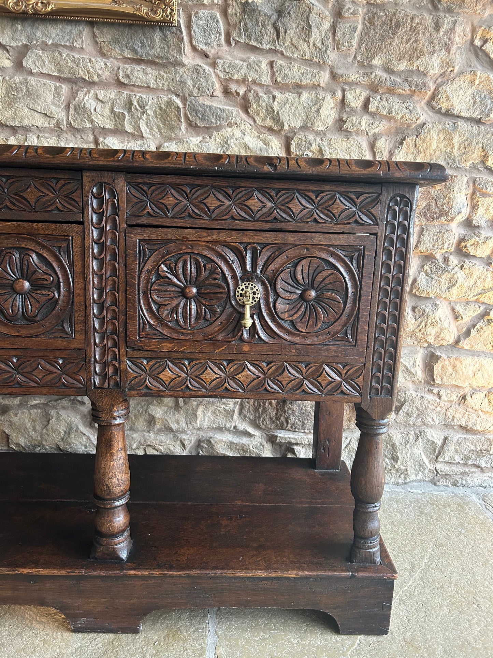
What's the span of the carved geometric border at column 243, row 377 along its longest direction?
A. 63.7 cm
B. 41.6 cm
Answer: B
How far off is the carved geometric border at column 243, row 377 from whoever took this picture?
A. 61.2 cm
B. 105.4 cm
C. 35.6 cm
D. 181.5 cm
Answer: B
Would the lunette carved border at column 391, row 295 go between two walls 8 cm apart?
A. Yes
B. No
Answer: A
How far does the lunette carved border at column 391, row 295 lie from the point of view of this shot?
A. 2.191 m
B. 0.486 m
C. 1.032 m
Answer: C
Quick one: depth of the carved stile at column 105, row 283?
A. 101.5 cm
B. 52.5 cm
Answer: A
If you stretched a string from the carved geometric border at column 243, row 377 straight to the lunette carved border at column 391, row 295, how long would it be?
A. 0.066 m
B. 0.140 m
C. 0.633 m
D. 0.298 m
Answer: D
